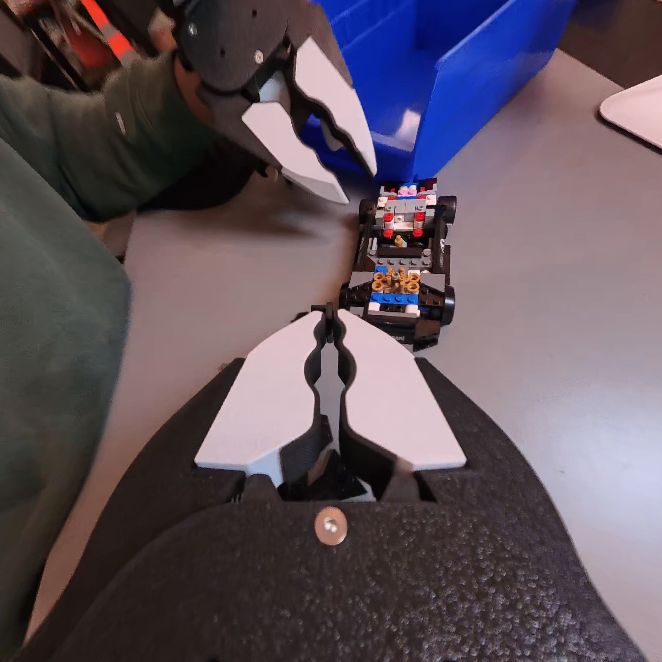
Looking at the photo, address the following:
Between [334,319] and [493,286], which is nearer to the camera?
[334,319]

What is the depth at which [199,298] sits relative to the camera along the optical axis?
0.265 m

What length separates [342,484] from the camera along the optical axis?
16.4 cm

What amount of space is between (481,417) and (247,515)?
6.1 cm

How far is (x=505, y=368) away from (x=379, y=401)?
141 millimetres

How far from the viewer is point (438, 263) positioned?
195 millimetres

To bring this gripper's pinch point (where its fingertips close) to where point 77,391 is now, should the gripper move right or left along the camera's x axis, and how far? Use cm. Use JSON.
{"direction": "left", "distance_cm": 18.4}

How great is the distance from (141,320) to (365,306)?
22.0 cm

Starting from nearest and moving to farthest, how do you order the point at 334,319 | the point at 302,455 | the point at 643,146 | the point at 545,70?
the point at 302,455 → the point at 334,319 → the point at 643,146 → the point at 545,70

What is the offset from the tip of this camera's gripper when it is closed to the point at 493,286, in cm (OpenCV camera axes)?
(12.2, -2.6, 6.4)

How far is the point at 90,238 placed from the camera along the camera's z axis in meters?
0.251

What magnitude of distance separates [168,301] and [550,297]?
0.323m

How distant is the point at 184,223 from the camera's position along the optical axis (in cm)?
32.6

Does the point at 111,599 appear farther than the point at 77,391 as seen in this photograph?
No

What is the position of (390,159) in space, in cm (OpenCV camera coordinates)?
(5.1, -14.6, 23.6)

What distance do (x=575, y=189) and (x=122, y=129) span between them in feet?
1.377

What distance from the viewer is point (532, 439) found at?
159mm

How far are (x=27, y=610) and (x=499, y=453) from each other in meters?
0.289

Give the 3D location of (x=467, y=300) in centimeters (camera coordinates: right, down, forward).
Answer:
(10.2, -2.3, 20.8)

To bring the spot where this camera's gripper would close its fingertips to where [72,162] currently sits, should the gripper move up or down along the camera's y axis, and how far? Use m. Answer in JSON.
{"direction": "up", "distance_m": 0.169}

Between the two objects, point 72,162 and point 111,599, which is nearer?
point 111,599

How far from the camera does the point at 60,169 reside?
0.978 feet

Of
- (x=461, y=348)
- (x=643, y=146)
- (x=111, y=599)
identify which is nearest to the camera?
(x=111, y=599)

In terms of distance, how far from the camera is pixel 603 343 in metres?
0.174

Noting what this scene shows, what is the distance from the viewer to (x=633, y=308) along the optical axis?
0.180 meters

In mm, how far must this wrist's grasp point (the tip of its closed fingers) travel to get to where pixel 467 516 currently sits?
104

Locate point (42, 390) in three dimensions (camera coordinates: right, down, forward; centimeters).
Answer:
(-18.7, 3.9, 18.0)
